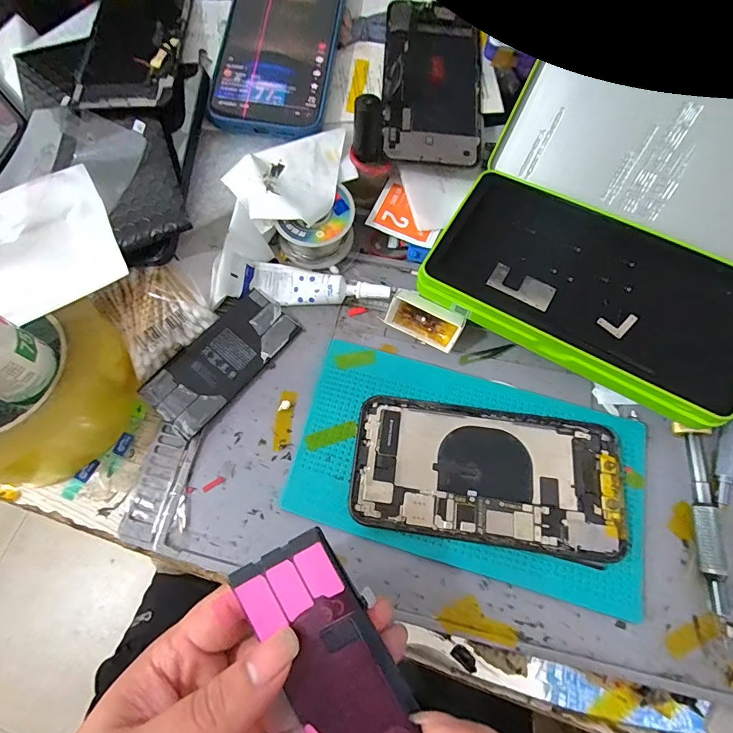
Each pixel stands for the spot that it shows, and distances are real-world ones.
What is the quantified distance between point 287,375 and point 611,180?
0.822ft

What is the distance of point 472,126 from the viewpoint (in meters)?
0.300

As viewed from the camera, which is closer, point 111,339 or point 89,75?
point 111,339

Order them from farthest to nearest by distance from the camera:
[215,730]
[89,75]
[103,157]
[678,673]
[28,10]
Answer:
1. [28,10]
2. [89,75]
3. [103,157]
4. [678,673]
5. [215,730]

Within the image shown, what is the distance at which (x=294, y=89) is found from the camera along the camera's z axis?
0.285 meters

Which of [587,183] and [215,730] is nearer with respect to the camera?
[215,730]

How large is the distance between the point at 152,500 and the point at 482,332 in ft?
0.769

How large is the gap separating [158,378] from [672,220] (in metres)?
0.342

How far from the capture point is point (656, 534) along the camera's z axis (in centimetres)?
23.5

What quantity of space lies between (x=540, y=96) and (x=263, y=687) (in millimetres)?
359

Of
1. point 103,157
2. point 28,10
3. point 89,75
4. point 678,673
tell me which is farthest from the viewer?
point 28,10

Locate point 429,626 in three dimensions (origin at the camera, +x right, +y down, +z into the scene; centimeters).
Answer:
(3.2, 13.6, 21.2)

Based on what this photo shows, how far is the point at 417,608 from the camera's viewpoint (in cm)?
21.6

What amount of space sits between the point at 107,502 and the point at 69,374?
0.080 metres

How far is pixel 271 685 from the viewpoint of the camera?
0.150 metres

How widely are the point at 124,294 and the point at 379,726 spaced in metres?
0.265

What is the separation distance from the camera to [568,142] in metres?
0.282

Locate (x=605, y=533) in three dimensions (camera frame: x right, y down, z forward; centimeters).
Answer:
(12.8, 9.0, 22.5)

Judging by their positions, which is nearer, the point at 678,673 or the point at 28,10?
the point at 678,673

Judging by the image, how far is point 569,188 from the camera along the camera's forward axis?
0.289 metres

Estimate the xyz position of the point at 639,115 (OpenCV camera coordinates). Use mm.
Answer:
(170, -157, 265)

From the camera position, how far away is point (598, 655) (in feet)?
0.697

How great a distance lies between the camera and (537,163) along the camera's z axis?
0.953 feet
